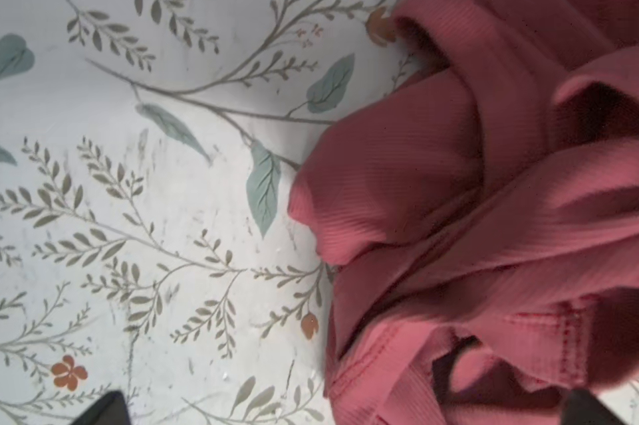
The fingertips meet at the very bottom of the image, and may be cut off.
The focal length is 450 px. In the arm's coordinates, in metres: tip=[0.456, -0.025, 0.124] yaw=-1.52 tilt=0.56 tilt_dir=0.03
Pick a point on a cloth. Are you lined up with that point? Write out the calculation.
Cloth: at (558, 214)
Spot straight below the gripper: (337, 330)
Gap right in the picture: about 0.058 m
Gap up in the picture: about 0.040 m
Picture right, in the arm's axes = (cos(yaw), sin(yaw)) = (cos(-1.52), sin(-1.52)) = (0.051, -0.999)
Picture up, in the arm's axes = (-sin(yaw), cos(yaw)) = (0.999, 0.051)
Move = gap right * picture right + gap up * picture up = 0.058 * (0.051, -0.999) + 0.040 * (0.999, 0.051) = (0.043, -0.056) m
Goal = tip + move = (0.456, -0.025) + (0.043, -0.056) = (0.499, -0.081) m
Distance to move = sqrt(0.043^2 + (-0.056)^2) = 0.071 m
Lined up (within 0.02 m)? 0.071 >= 0.02, so no
